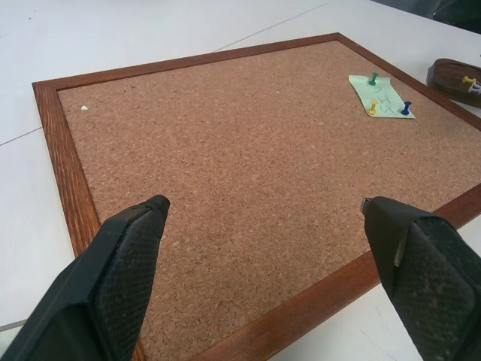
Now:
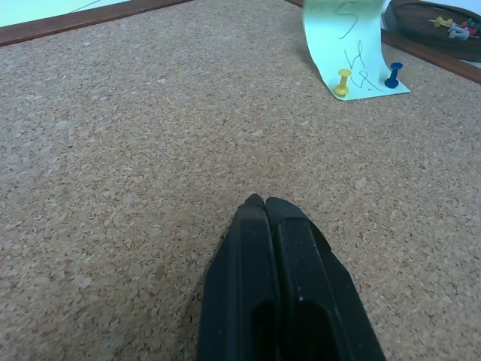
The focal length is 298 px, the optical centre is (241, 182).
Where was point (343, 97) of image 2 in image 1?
[372, 115]
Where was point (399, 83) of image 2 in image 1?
[409, 113]
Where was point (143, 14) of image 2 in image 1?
[269, 53]
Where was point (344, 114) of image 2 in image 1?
[369, 123]
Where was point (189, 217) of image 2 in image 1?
[285, 148]
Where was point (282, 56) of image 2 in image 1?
[344, 88]
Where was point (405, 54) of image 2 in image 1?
[425, 98]
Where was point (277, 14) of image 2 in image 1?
[348, 62]
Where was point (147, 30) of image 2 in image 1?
[271, 63]
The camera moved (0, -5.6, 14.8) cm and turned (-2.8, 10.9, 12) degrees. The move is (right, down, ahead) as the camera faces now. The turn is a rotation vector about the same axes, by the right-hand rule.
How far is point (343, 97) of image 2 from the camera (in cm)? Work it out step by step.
In image 1: (372, 115)
Lens distortion: small
Corrected for the turn = (372, 115) rotated by (2.8, -10.9, -12) degrees = (293, 85)
Shift in x = 293 - 343 = -50 px
Pixels from centre = 293 - 241 = 52 px
Depth = (focal length * move right - pixels from centre * move ahead) / shift = (298 * 0 - 52 * 14.8) / (-50) = (0 - 769.6) / (-50) = -769.6 / (-50) = 15.4 cm
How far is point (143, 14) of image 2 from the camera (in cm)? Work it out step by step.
In image 1: (269, 53)
Lens distortion: small
Corrected for the turn = (269, 53) rotated by (2.8, -10.9, -12) degrees = (183, 37)
Shift in x = 183 - 143 = 40 px
Pixels from centre = 183 - 241 = -58 px
Depth = (focal length * move right - pixels from centre * move ahead) / shift = (298 * 0 - (-58) * 14.8) / 40 = (0 - (-858.4)) / 40 = 858.4 / 40 = 21.5 cm
